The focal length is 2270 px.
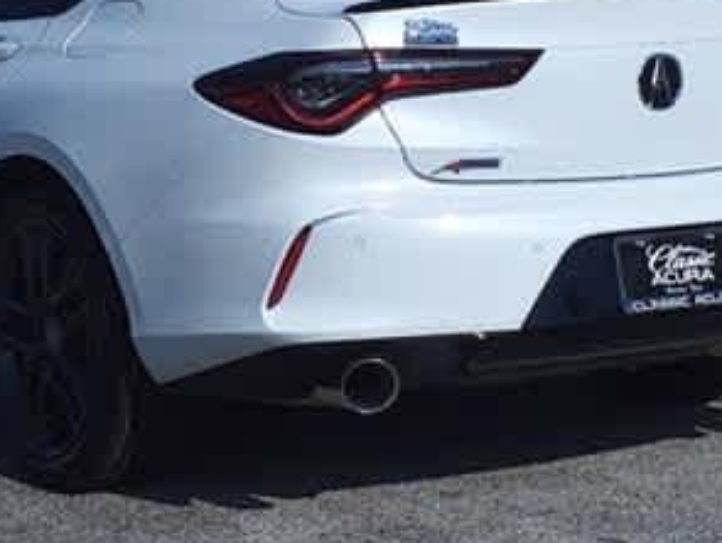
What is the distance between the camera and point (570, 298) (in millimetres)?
4833

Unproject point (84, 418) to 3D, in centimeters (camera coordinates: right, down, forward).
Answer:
(-64, 34, 524)

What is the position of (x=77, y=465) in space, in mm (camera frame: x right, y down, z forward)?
(-660, 451, 5282)

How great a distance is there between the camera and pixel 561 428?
5.92m

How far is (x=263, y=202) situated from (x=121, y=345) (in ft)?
1.99

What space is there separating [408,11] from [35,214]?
1.11m

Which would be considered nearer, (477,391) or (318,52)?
(318,52)

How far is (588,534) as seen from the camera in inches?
192

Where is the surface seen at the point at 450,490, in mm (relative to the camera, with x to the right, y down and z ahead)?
(206, 504, 5291)

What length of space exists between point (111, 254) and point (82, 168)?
22 cm

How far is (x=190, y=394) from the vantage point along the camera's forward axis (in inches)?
195

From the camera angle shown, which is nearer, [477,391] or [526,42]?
[526,42]

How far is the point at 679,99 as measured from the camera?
501 cm

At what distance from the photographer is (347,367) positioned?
4734 mm

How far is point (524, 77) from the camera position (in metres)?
4.80

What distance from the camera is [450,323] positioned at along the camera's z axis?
15.5 feet

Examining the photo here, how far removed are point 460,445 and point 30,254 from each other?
1.20m

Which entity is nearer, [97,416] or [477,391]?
[97,416]

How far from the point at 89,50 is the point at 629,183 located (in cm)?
129

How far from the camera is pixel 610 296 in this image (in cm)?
488

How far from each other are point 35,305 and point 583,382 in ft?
5.95
